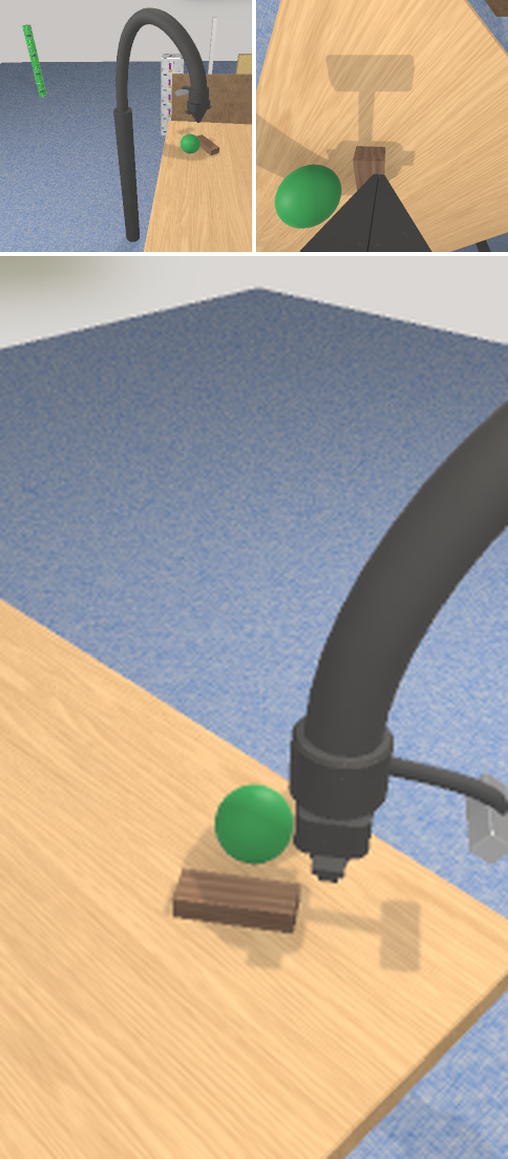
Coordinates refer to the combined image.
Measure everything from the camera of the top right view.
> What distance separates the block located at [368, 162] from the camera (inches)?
It's 6.8 in away.
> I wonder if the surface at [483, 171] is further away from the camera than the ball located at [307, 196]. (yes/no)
Yes
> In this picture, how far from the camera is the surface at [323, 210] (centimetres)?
The camera is 16.6 cm from the surface at [323, 210].
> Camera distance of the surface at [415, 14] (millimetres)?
Around 113 mm.
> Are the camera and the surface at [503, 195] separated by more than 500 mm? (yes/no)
No
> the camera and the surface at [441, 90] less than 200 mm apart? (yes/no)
Yes
